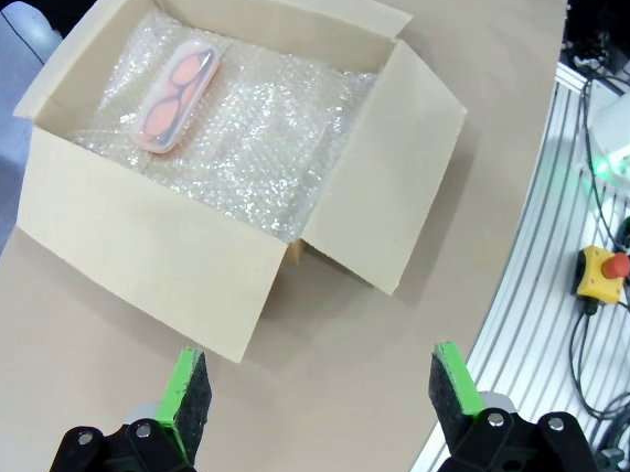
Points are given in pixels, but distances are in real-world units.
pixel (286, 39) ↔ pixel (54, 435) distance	0.583 m
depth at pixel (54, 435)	0.382 m
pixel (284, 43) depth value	0.477 m
